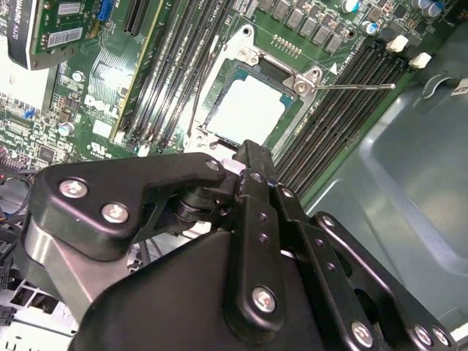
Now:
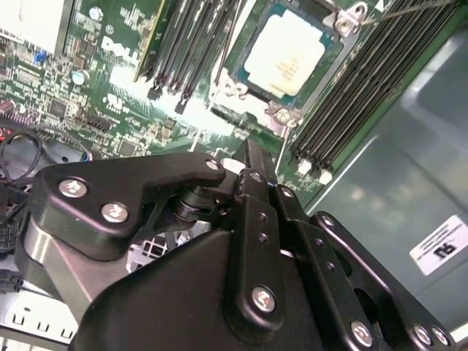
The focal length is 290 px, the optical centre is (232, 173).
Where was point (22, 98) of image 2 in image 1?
[13, 145]
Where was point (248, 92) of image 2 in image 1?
[218, 142]
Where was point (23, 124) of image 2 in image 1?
[14, 168]
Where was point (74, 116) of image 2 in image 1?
[61, 161]
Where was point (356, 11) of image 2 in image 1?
[313, 73]
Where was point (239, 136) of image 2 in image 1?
hidden
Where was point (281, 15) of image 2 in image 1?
[243, 80]
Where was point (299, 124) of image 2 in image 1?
hidden
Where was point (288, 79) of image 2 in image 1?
[254, 131]
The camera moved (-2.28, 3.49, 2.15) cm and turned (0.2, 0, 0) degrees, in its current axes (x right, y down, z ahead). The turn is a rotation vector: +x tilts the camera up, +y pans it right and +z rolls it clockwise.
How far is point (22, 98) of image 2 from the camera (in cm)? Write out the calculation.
Same point in image 1: (13, 145)
Lens distortion: small
With the camera's turn undone = (13, 145) rotated by (-0.2, 0, 0) degrees = (13, 146)
Parallax in y = 146 - 98 = 48 px
Pixels from centre = 146 - 173 = -27 px
Depth = (focal length * move down - pixels from centre * move ahead) / parallax = (290 * 3.49 - (-27) * 2.15) / 48 = (1012.1 - (-58.05)) / 48 = 1070.15 / 48 = 22.3 cm
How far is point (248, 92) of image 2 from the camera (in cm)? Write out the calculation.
Same point in image 1: (218, 142)
Lens distortion: small
With the camera's turn undone = (218, 142) rotated by (-0.2, 0, 0) degrees = (218, 143)
Parallax in y = 143 - 92 = 51 px
Pixels from centre = 143 - 173 = -30 px
Depth = (focal length * move down - pixels from centre * move ahead) / parallax = (290 * 3.49 - (-30) * 2.15) / 51 = (1012.1 - (-64.5)) / 51 = 1076.6 / 51 = 21.1 cm
